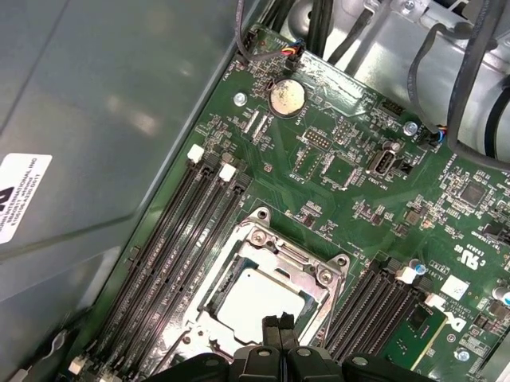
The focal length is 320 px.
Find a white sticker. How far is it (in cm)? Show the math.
Location: (454, 286)
Edges: (445, 282), (464, 293)
Apparent size = sqrt((464 - 445)^2 + (293 - 282)^2) = 22 px
Physical size ≈ 1.3 cm
Depth = focal length * physical size / apparent size = 320 * 1.3 / 22 = 18.9 cm
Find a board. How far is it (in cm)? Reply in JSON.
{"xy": [425, 211], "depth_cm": 18.5}
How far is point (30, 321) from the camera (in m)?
0.145
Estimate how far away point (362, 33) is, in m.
0.194
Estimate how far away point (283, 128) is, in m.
0.186
